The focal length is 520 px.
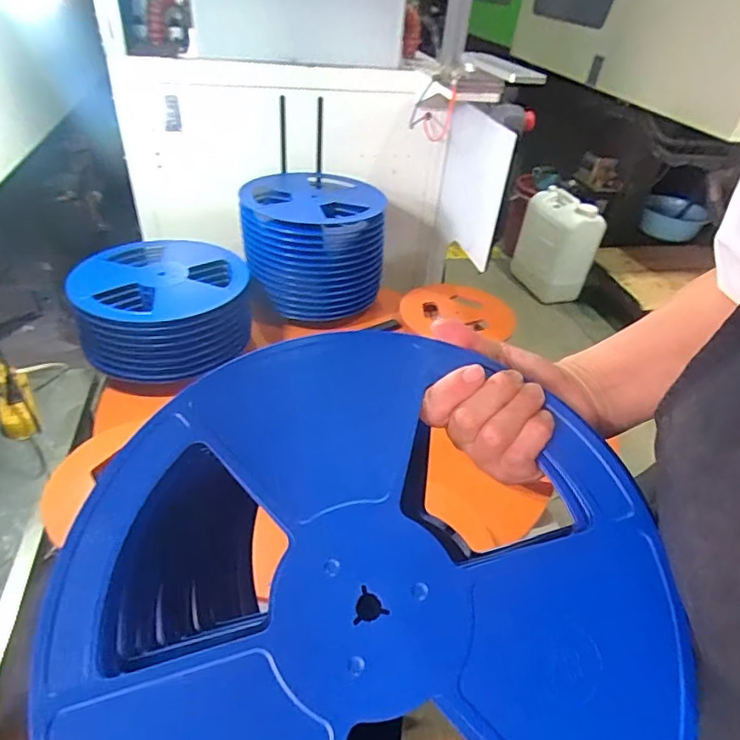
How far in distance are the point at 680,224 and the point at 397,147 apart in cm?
194.3

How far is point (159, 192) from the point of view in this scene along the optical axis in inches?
49.94

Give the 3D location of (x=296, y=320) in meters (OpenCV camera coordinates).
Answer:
(-0.158, -0.107, 1.120)

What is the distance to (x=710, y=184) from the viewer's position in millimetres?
2324

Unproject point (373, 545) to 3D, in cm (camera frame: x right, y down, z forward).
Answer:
(0.2, 9.5, 28.2)

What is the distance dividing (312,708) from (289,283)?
881 millimetres

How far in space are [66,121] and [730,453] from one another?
1514 millimetres

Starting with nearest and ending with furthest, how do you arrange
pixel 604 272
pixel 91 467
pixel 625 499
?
pixel 625 499 → pixel 91 467 → pixel 604 272

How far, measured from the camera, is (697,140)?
2.167 m

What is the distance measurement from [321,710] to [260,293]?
0.868 meters

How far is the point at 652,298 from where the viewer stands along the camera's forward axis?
2.033m

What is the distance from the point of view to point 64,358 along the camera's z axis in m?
1.837

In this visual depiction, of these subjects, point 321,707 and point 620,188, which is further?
point 620,188

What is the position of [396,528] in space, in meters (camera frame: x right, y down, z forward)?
(0.015, 0.087, 0.286)

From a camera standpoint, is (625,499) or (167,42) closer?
(625,499)

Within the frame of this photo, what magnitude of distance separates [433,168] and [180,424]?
1.182 m

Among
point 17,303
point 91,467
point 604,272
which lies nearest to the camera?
point 91,467

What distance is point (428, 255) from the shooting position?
1.548 metres

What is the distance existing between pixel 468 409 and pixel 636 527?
0.110 metres

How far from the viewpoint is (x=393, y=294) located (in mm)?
1218

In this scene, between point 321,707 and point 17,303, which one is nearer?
point 321,707

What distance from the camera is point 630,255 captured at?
233.2 cm

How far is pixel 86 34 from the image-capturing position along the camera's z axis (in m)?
0.988
